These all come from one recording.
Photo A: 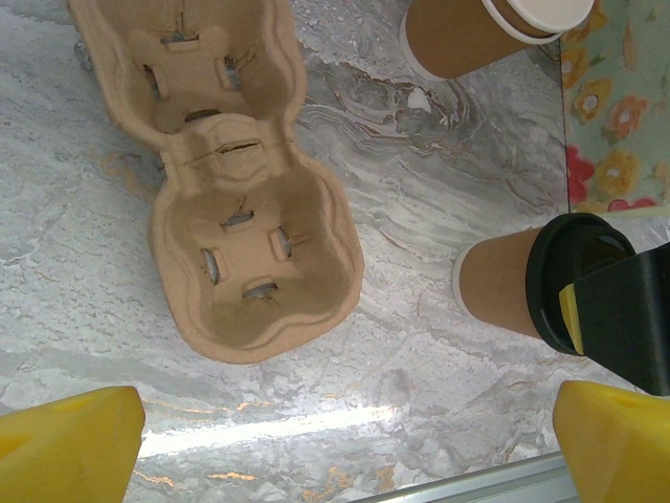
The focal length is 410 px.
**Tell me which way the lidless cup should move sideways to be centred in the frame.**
left

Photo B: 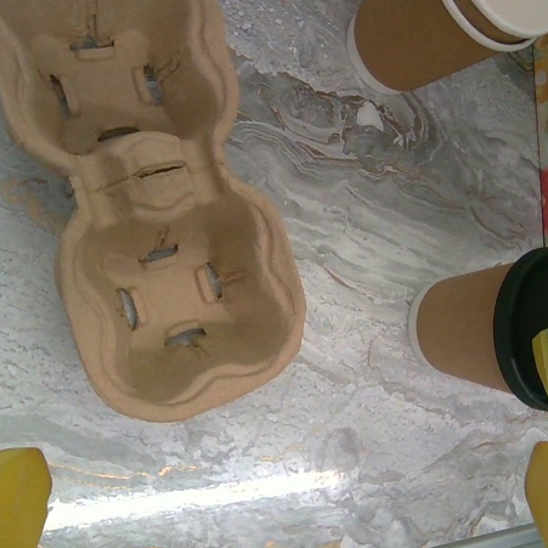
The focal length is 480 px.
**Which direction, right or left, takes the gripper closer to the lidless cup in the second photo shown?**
right

